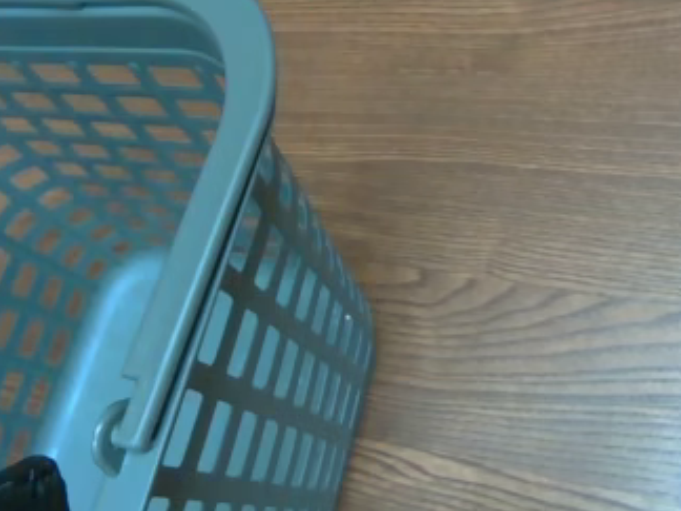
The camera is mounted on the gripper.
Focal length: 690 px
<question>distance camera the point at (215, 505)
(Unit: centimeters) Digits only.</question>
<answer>26.7</answer>
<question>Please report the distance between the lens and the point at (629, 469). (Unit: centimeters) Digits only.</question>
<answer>39.0</answer>
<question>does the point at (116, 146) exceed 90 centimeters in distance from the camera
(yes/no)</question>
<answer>No.</answer>
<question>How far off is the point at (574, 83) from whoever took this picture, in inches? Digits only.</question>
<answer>19.8</answer>
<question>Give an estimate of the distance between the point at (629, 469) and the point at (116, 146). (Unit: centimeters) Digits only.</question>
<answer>35.0</answer>
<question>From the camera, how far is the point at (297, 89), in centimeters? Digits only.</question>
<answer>59.8</answer>
